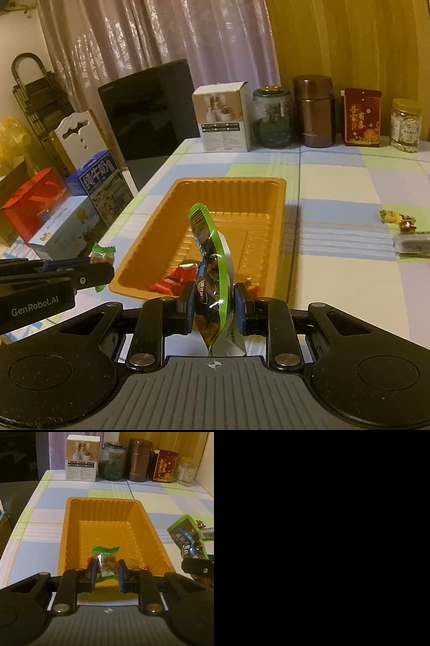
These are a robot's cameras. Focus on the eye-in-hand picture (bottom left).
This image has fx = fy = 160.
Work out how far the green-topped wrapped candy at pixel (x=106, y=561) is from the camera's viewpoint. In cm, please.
15.5 cm
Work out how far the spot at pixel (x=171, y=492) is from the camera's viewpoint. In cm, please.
65.9 cm
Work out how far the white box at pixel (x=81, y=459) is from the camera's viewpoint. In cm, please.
57.6 cm
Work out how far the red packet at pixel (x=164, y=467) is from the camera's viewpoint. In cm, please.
66.2 cm
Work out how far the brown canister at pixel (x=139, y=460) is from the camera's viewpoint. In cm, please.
63.2 cm
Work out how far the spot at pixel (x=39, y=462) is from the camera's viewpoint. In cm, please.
77.2 cm
